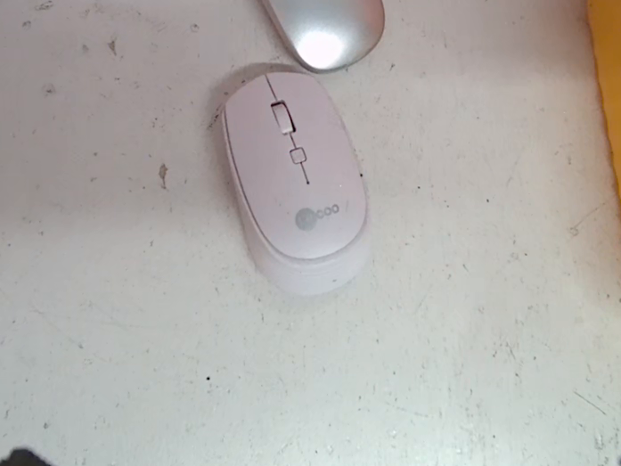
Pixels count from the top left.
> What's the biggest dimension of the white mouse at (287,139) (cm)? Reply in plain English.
In the real world, the longest dimension of the white mouse at (287,139) is about 9.9 cm.
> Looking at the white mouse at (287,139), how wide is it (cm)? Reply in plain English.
The breadth of the white mouse at (287,139) is about 5.7 cm.
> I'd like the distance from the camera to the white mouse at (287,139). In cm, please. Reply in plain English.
From the lens, the white mouse at (287,139) is about 27.2 cm away.
